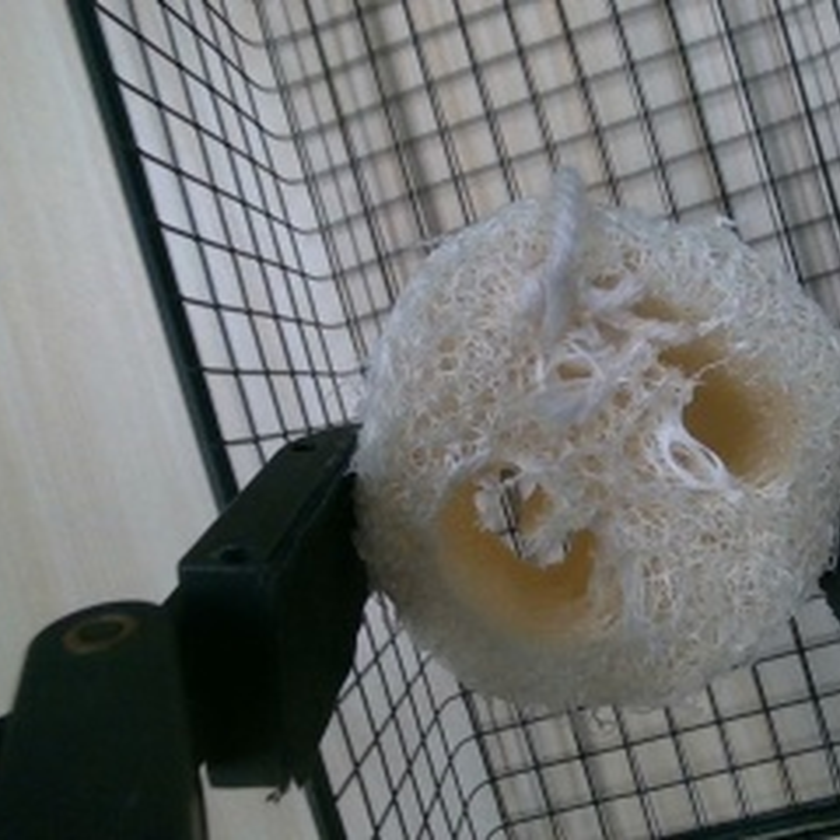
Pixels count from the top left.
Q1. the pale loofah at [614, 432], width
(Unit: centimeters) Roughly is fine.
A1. 5

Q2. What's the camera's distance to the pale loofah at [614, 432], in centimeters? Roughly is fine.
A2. 7

